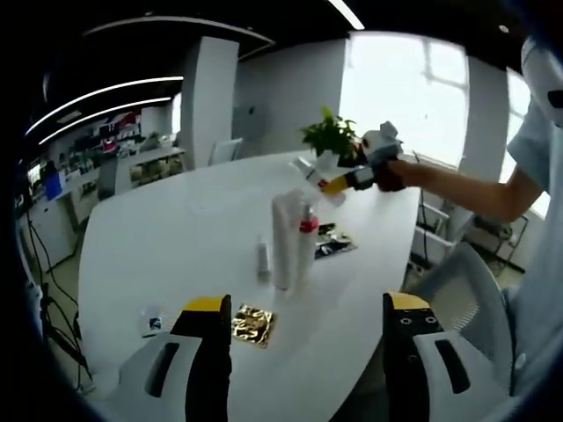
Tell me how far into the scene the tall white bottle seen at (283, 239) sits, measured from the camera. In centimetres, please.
23
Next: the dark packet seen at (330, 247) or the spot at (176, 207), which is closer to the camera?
dark packet seen at (330, 247)
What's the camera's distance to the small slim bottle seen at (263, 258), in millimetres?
345
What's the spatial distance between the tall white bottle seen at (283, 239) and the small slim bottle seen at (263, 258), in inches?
5
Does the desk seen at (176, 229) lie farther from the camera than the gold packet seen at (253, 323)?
Yes
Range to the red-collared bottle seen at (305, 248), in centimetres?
29
